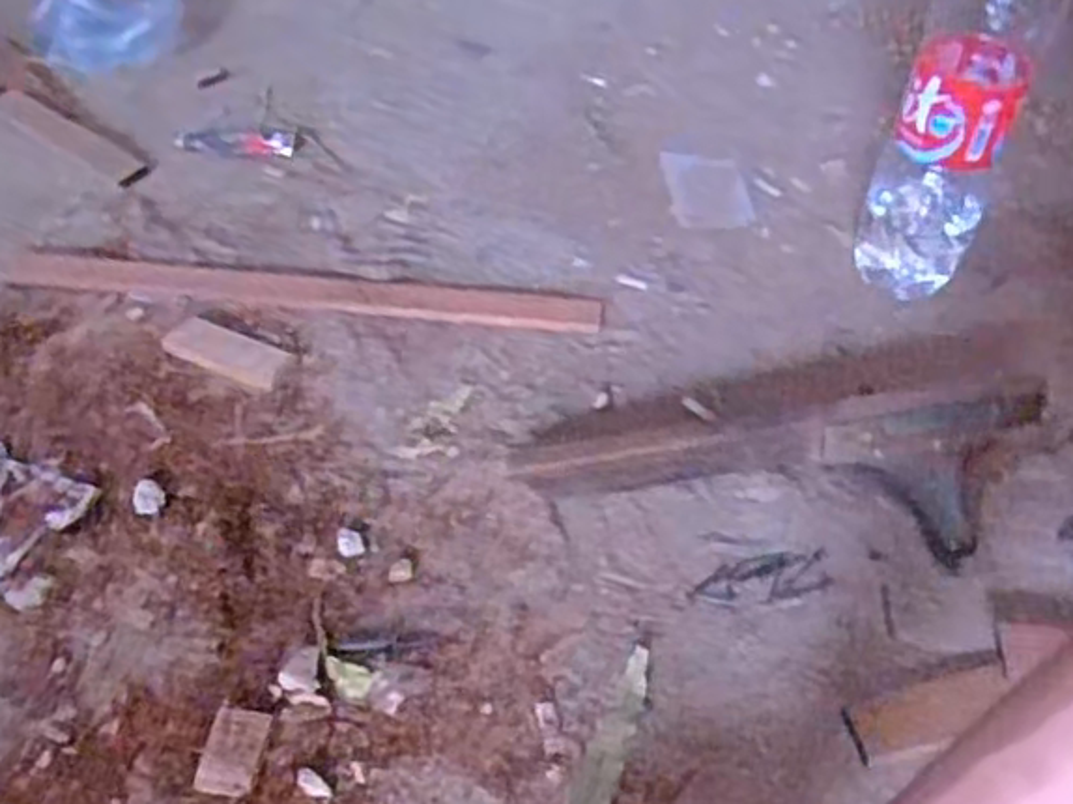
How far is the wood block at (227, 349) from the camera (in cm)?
84.9
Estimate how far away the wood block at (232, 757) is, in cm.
60.3
